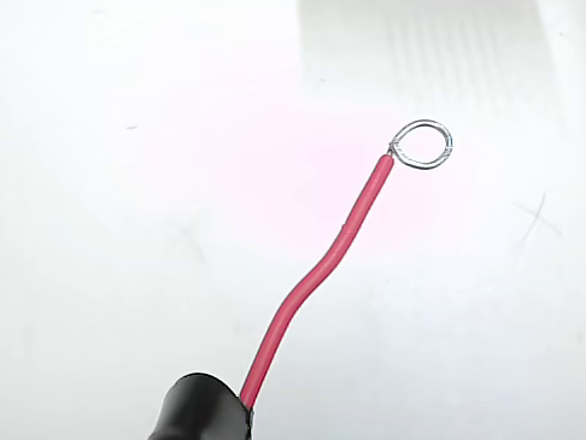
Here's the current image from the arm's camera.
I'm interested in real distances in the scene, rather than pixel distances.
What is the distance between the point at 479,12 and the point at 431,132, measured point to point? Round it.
around 6 centimeters

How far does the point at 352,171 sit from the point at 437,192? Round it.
around 3 centimeters

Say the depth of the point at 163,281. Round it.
around 25 centimeters

